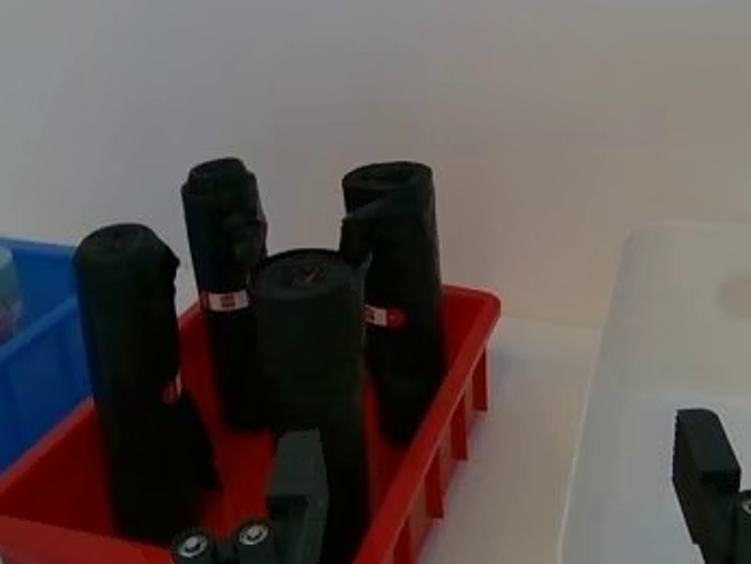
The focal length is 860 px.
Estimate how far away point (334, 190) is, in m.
0.64
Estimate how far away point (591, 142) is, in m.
0.57
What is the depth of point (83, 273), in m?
0.36
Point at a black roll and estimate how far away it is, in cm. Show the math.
Pixel: (157, 449)
Opposite edges: (95, 392), (178, 378)
Size in pixels = sqrt((178 - 95)^2 + (392 - 378)^2) = 84 px
Real size: about 3.6 cm
Depth = focal length * real size / size in pixels = 860 * 3.6 / 84 = 36.9 cm
